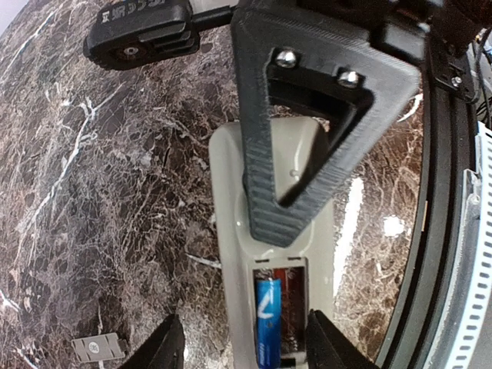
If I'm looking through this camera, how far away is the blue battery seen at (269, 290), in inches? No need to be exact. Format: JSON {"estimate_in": 4}
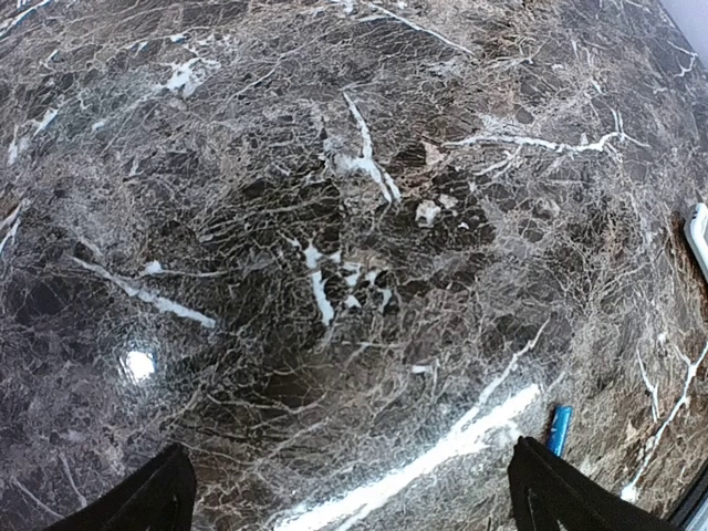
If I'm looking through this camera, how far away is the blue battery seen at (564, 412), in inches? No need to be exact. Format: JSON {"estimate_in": 7}
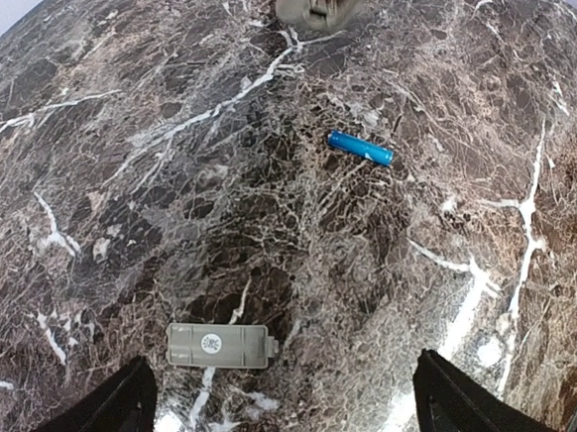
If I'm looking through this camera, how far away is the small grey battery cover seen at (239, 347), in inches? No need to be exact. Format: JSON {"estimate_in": 7}
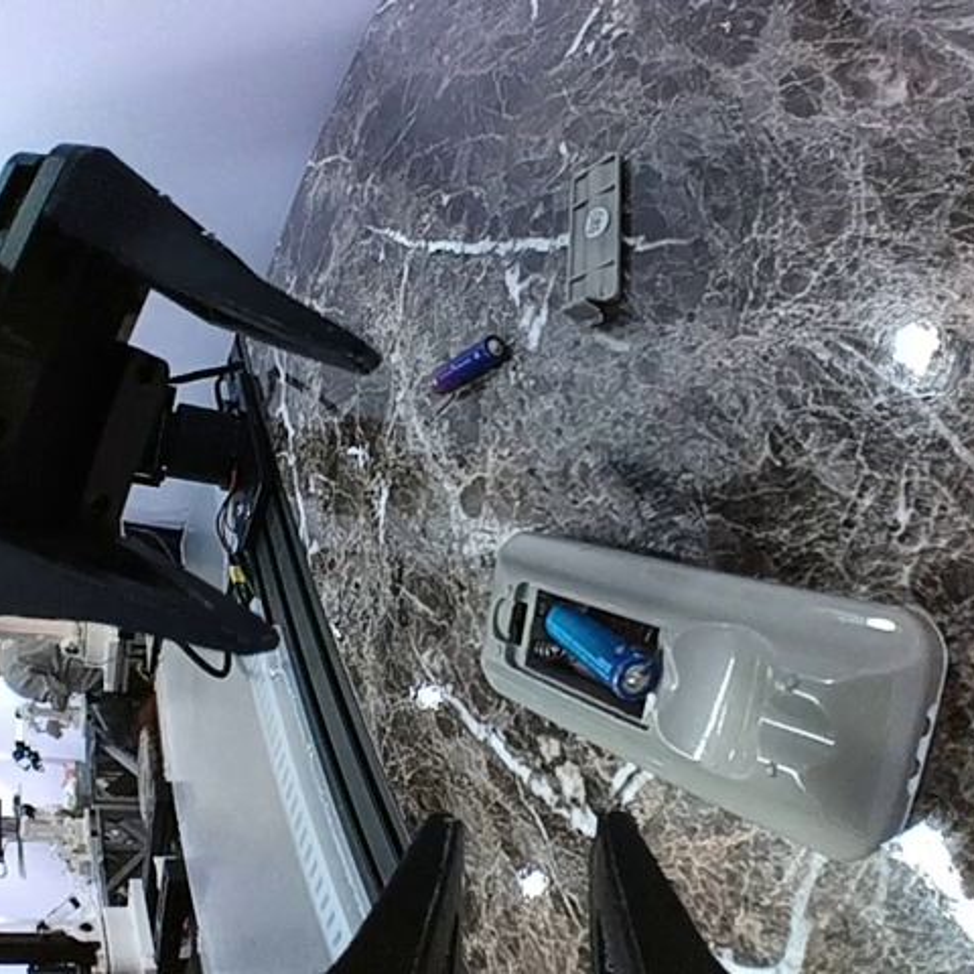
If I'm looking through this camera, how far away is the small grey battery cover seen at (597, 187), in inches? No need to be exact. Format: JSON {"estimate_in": 9}
